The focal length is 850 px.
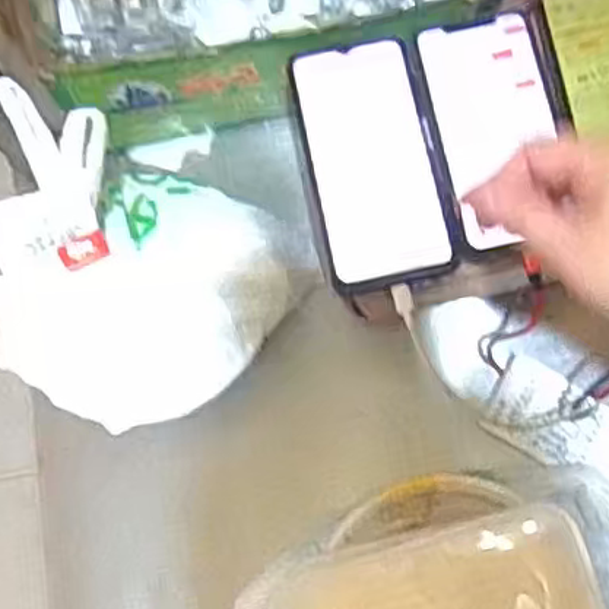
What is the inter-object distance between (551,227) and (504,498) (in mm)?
194

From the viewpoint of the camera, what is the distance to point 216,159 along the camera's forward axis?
0.646 m

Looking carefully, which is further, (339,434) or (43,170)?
(339,434)

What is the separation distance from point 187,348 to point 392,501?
158mm

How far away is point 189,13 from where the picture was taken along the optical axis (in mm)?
613

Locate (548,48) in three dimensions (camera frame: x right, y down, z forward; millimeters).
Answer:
(152, -159, 529)

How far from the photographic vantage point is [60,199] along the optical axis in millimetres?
505

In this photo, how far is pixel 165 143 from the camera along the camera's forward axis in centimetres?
65.6

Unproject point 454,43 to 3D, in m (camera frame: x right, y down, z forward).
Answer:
(0.095, -0.163, 0.538)

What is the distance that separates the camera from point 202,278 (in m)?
0.531

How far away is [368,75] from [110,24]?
0.602ft

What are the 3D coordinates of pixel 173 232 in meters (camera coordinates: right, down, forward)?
(-0.082, -0.045, 0.560)

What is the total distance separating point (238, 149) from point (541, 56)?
230 mm

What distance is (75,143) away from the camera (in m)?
0.491

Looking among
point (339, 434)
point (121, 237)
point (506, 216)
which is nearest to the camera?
point (506, 216)

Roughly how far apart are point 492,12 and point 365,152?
0.127 m

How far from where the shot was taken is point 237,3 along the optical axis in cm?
61.4

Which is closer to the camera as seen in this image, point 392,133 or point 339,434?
point 392,133

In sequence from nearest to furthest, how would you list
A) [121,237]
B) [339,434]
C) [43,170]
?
1. [43,170]
2. [121,237]
3. [339,434]

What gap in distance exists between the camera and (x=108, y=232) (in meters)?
0.558

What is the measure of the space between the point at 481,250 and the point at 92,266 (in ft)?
0.767

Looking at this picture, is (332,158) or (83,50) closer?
(332,158)

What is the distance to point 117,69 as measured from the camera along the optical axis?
1.795 ft
